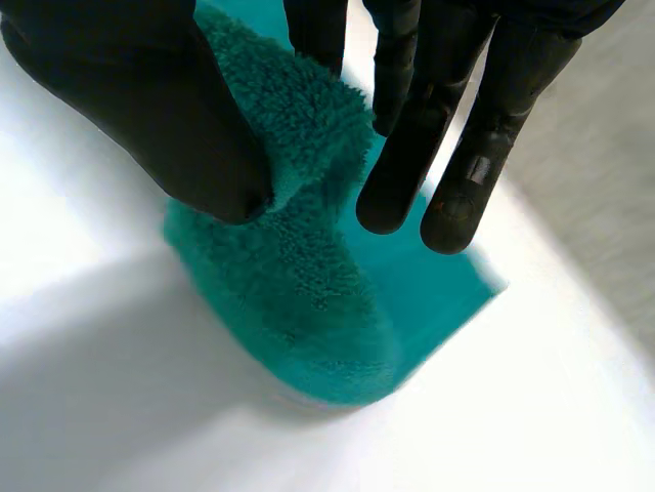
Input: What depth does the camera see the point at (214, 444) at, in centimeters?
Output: Approximately 16.2 centimeters.
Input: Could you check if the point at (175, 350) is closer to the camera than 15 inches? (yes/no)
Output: yes
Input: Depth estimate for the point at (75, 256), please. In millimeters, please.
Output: Estimated at 169 millimeters.
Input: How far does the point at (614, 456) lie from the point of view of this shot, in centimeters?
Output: Roughly 33.6 centimeters.
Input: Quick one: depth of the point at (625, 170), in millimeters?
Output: 538 millimeters.
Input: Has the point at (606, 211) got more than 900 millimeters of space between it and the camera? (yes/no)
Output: no
